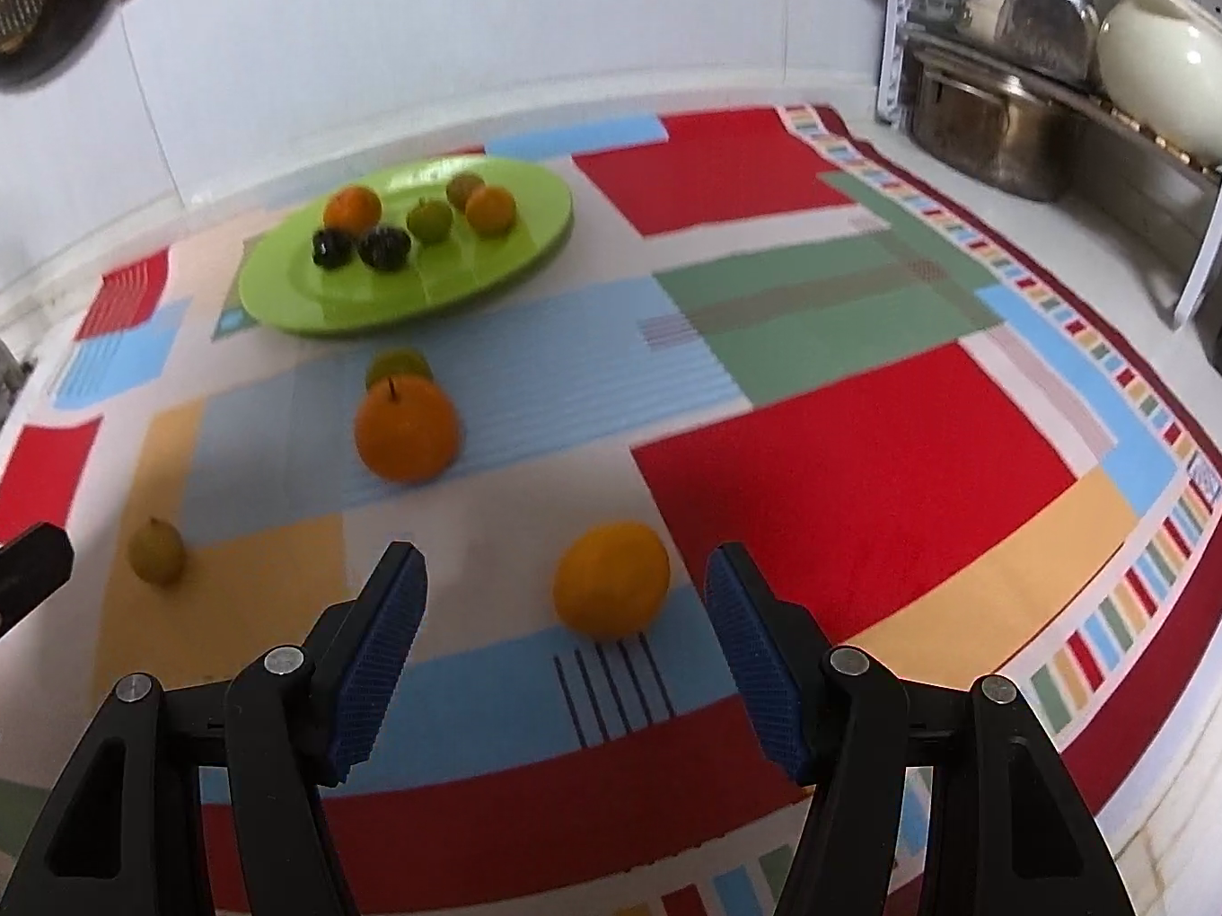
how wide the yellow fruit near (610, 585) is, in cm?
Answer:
3.2 cm
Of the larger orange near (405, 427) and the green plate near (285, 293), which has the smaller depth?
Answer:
the larger orange
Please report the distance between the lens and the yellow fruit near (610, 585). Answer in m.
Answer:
0.143 m
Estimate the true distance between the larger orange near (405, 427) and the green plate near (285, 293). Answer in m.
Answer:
0.175 m
